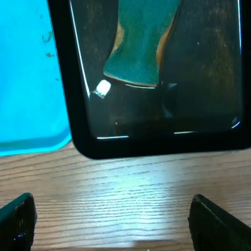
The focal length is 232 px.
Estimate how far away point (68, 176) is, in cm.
29.7
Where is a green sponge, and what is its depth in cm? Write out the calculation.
Pixel: (143, 37)
Edge pixels: (117, 32), (165, 42)
Span in pixels = sqrt((165 - 117)^2 + (42 - 32)^2) = 49 px
Physical span: about 4.8 cm
Depth = focal length * physical span / span in pixels = 232 * 4.8 / 49 = 22.7 cm
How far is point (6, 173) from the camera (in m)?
0.31
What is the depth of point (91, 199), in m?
0.30
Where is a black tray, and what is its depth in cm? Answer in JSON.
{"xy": [171, 143], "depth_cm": 25.4}
